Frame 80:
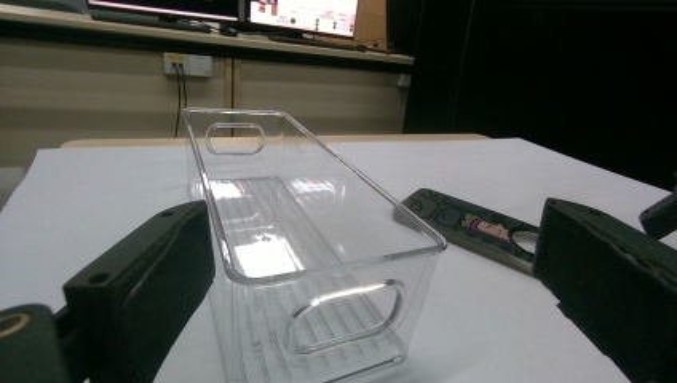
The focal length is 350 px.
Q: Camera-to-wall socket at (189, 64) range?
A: 1.34 m
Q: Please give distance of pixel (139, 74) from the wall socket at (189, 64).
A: 0.18 m
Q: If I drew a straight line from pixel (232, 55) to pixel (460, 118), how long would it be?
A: 1.07 m
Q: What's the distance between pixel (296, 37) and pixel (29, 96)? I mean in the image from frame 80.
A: 1.18 m
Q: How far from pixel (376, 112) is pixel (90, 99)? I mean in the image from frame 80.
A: 1.32 m
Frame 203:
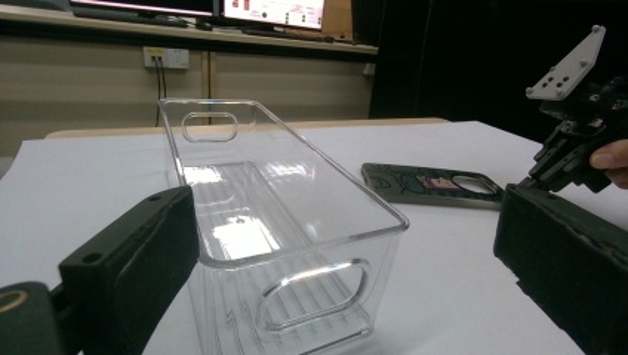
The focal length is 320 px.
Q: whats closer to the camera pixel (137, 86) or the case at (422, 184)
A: the case at (422, 184)
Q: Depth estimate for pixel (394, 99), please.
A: 1.60 m
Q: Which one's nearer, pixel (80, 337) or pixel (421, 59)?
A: pixel (80, 337)
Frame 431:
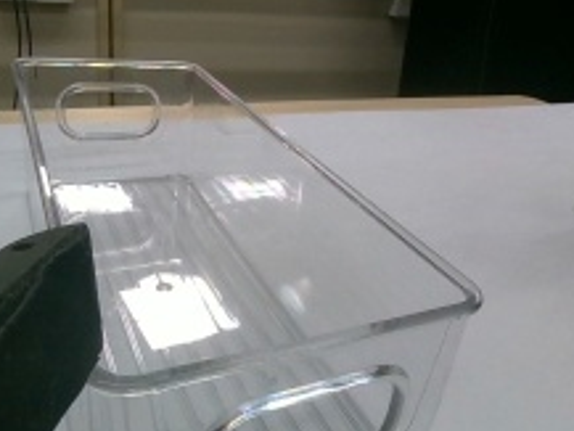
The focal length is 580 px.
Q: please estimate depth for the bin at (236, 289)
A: 0.27 m
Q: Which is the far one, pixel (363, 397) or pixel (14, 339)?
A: pixel (363, 397)
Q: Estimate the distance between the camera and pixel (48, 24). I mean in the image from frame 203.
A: 0.84 m
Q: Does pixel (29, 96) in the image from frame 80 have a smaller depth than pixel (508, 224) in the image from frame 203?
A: no
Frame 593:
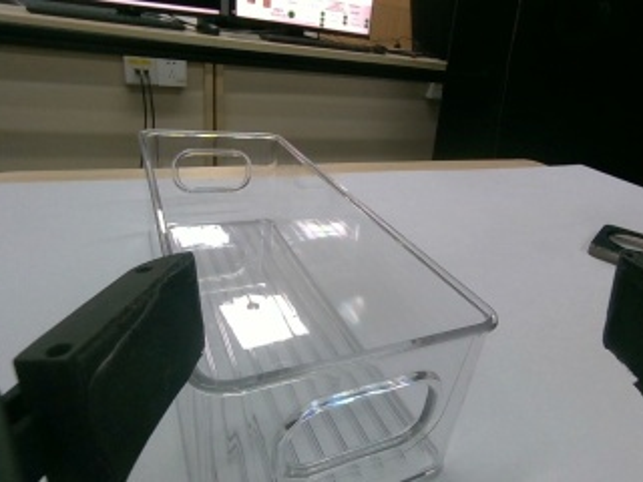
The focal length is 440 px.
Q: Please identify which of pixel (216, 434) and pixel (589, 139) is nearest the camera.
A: pixel (216, 434)
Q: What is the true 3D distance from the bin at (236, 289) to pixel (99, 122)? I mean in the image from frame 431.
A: 0.16 m
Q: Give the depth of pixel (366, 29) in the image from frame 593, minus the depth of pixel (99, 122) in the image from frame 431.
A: 1.59 m
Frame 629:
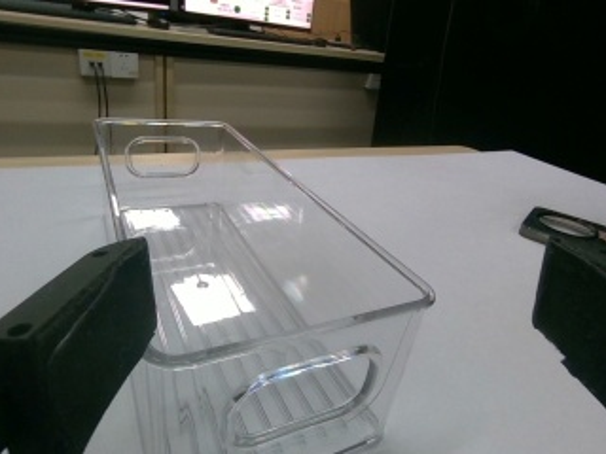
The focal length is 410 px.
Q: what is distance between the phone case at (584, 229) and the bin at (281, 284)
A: 0.33 m
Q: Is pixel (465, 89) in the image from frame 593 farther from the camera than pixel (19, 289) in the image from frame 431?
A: yes
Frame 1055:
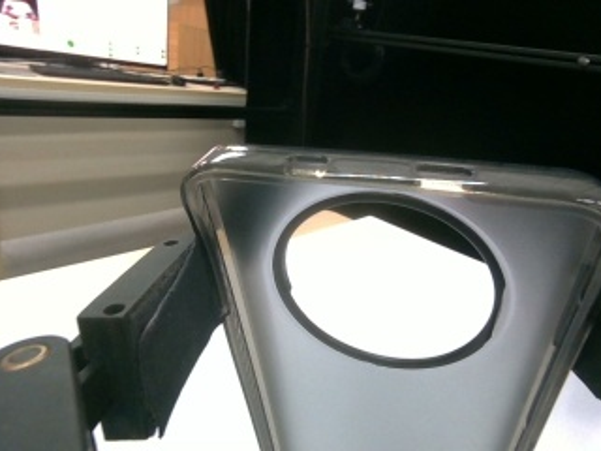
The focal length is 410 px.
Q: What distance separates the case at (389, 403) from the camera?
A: 0.09 m
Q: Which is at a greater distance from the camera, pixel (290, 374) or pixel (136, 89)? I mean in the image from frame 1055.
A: pixel (136, 89)
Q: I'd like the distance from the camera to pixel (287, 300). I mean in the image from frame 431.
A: 0.26 m
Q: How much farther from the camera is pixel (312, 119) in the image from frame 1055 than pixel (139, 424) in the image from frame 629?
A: 1.40 m
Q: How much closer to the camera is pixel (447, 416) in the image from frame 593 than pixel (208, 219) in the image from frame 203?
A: 0.12 m
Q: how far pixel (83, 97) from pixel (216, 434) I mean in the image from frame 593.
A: 1.44 m
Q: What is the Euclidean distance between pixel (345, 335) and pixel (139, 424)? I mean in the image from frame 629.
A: 0.10 m
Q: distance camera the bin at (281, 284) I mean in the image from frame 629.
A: 0.26 m
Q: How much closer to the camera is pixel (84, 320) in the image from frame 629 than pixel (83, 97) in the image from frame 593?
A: 1.25 m
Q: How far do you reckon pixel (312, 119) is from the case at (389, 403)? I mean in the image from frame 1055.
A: 1.55 m
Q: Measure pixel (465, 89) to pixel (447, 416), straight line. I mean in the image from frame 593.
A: 1.50 m
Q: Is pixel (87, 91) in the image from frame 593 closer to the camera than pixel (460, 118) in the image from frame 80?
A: yes
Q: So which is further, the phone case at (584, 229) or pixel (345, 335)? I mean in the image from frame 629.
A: the phone case at (584, 229)
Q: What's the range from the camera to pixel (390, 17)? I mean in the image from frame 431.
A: 1.91 m
